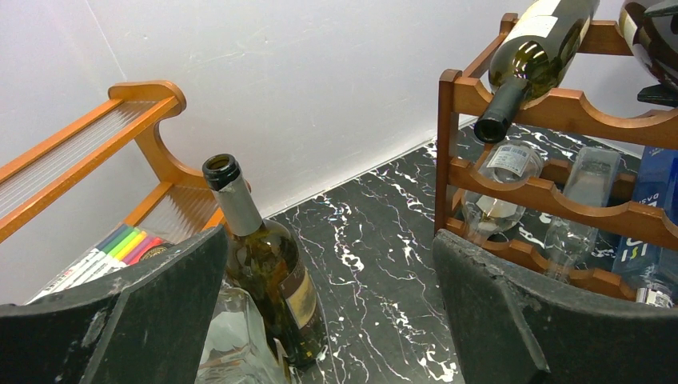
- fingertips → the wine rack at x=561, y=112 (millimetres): 300
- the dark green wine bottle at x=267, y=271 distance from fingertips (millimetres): 187
